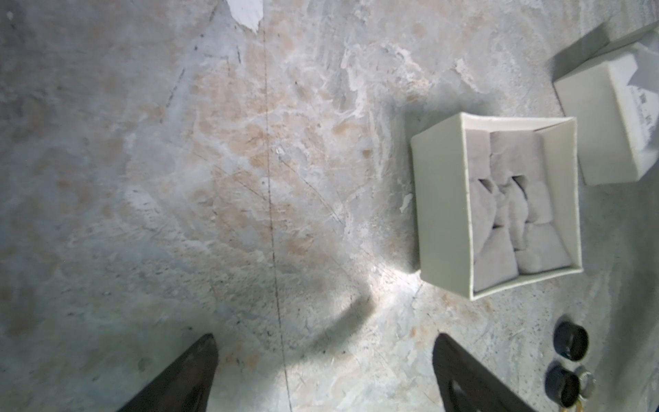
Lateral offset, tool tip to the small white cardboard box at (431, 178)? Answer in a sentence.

In the left-right direction, the small white cardboard box at (431, 178) is displaced from the claw by 0.05 m to the right.

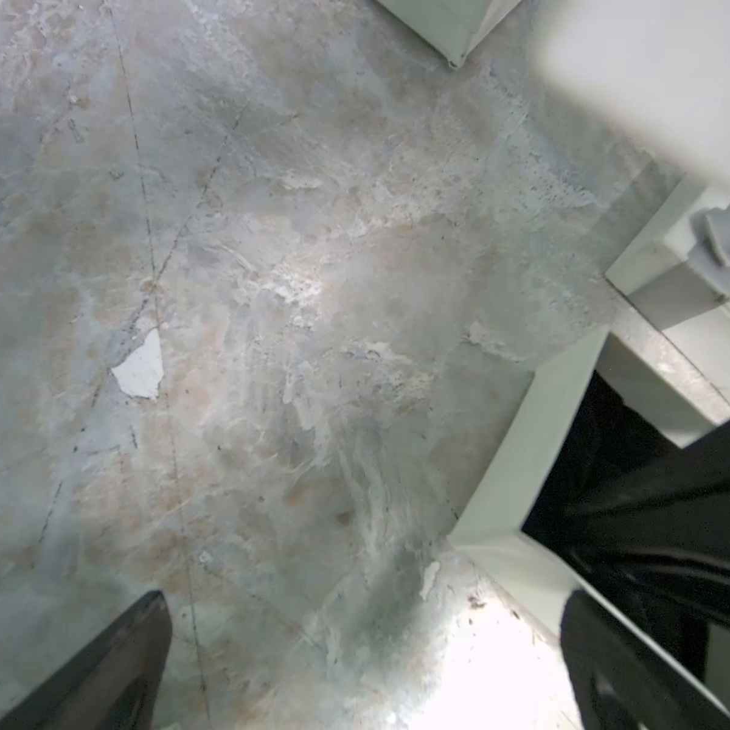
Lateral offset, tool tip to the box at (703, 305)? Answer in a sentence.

In the left-right direction, the box at (703, 305) is displaced from the claw by 0.12 m to the right.

